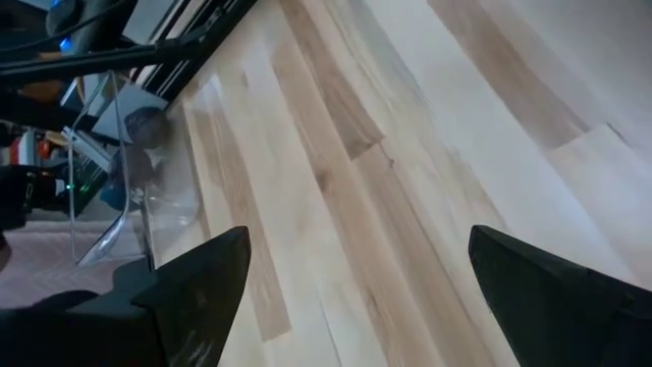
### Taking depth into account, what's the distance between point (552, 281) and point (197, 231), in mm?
438mm

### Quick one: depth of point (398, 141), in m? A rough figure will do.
It's about 0.29m away.

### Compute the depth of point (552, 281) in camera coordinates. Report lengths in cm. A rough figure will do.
Depth: 7cm.

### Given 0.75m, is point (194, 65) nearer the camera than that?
yes

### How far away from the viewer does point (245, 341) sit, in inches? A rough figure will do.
Roughly 14in.

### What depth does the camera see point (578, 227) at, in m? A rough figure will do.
Somewhere near 0.20m.

